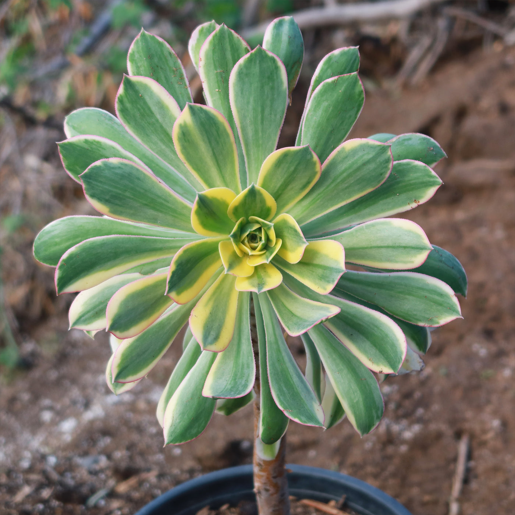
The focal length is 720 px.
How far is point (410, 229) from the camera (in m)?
0.40
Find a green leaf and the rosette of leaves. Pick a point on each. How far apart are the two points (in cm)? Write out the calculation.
Green leaf: pixel (220, 74), depth ≈ 42.0 cm
Rosette of leaves: pixel (250, 236), depth ≈ 41.8 cm
Gap across the image ≈ 9.6 cm
Depth gap = 42.0 − 41.8 = 0.2 cm
Straight-line distance = √(gap across the image² + depth gap²) = √(9.6² + 0.2²) = 9.6 cm
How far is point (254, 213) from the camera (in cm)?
41.3
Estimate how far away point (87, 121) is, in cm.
42.9
